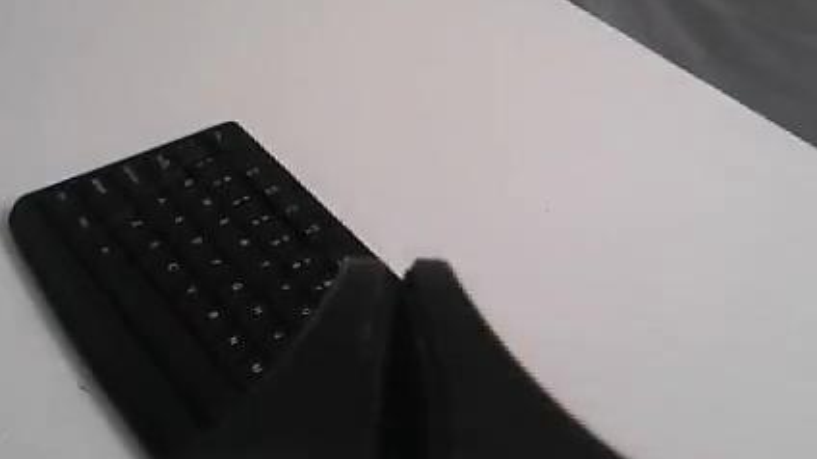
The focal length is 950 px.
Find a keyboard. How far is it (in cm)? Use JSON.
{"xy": [182, 261], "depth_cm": 47.3}
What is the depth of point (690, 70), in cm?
128.5
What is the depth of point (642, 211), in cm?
59.1
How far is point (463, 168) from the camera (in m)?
0.60
